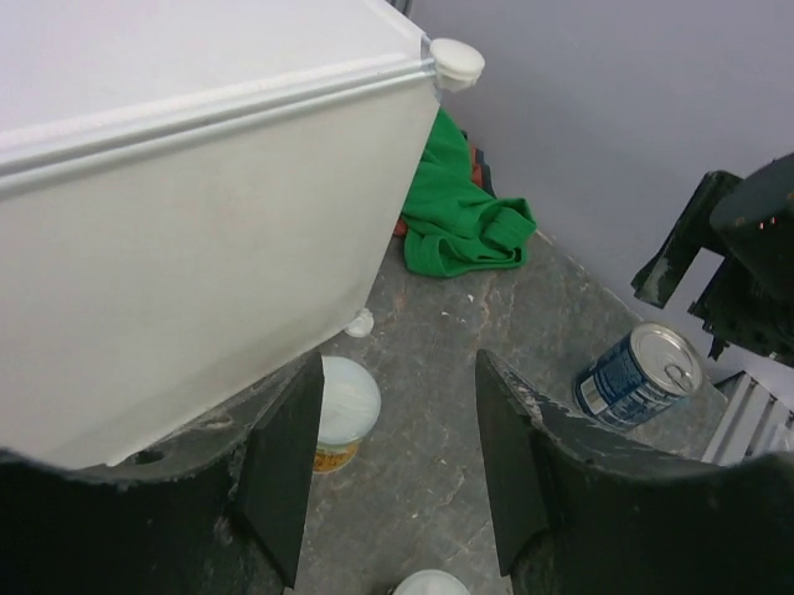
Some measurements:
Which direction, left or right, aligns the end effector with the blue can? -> right
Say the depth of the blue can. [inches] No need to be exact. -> 19 in
